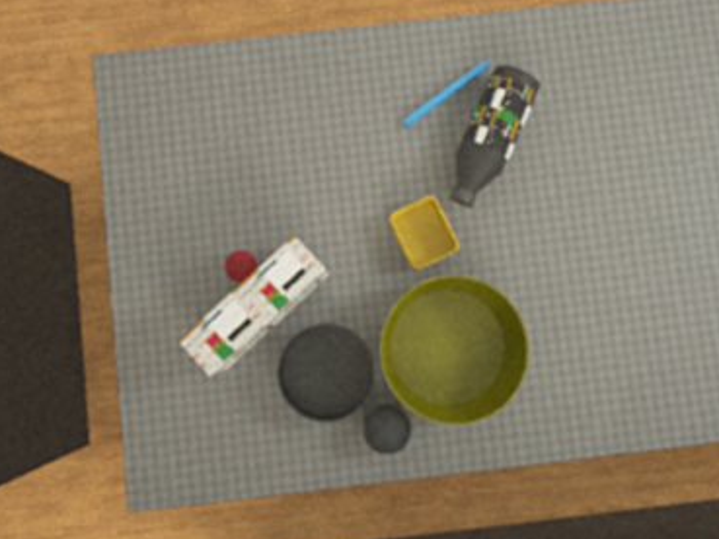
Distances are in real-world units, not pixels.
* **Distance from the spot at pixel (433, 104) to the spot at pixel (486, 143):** 3.8 inches
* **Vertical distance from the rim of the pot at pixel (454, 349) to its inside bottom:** 2.7 inches
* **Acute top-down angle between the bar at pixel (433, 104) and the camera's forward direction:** 56 degrees
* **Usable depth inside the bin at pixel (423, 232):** 1.4 inches
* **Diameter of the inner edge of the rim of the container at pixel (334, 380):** 4.3 inches
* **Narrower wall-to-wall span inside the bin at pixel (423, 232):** 2.2 inches
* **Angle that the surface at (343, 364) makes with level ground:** 0 degrees
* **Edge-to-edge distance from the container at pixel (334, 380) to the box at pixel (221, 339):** 1.1 inches
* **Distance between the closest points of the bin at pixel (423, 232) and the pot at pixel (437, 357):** 0.7 inches
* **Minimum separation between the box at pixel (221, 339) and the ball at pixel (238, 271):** 0.4 inches
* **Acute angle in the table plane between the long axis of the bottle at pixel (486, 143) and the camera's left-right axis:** 65 degrees
